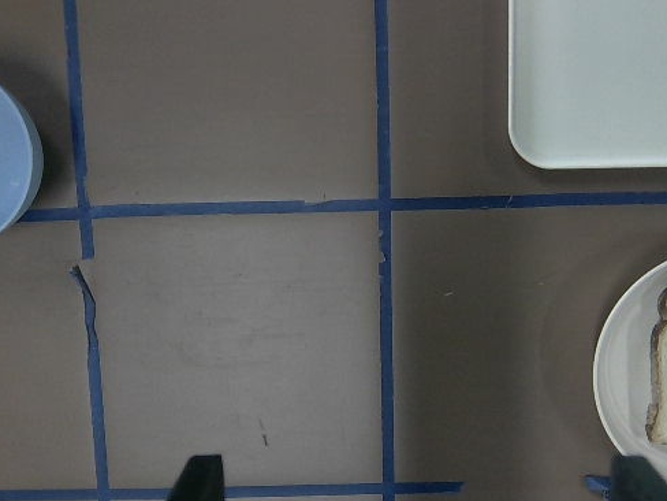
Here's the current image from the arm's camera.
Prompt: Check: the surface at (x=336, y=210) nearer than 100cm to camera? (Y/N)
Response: Y

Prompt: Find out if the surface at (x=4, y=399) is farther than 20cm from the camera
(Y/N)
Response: Y

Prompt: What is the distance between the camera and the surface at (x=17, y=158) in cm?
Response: Along the camera's viewing axis, the surface at (x=17, y=158) is 50.7cm out.

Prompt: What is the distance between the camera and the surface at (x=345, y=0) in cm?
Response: From the viewpoint of this photo, the surface at (x=345, y=0) is 48.8cm away.

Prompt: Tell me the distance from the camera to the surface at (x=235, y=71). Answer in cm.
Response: The surface at (x=235, y=71) sits 49.8cm from the camera.

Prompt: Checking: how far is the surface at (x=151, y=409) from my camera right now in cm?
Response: The surface at (x=151, y=409) has a depth from the camera of 53.4cm.

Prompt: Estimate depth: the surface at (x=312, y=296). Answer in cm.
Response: Looking through the camera, the surface at (x=312, y=296) is about 51.6cm away.

